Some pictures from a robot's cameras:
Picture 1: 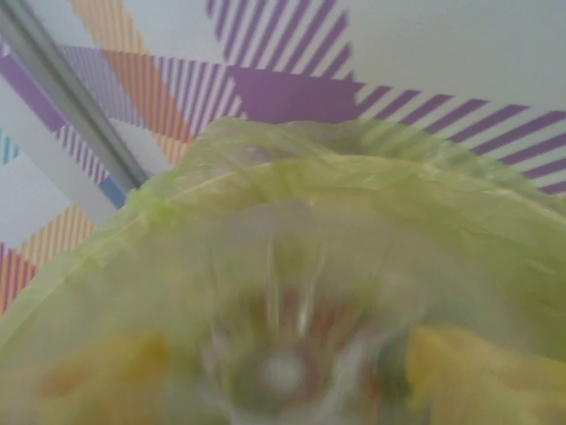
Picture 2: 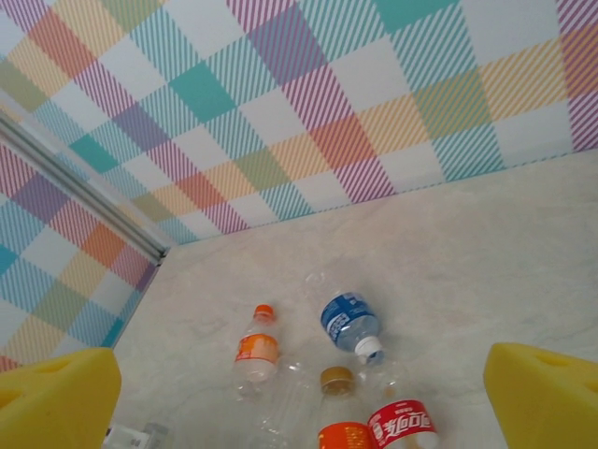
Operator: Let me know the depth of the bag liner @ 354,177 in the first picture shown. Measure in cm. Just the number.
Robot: 17.2
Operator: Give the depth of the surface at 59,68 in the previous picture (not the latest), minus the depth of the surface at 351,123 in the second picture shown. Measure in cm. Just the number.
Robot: -20.7
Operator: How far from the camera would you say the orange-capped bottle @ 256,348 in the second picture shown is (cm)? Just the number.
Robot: 51.2
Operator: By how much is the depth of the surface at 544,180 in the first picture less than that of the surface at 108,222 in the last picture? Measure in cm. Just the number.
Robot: 80.6
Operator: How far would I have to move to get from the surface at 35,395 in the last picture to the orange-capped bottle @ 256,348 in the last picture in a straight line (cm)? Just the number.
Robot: 46.7
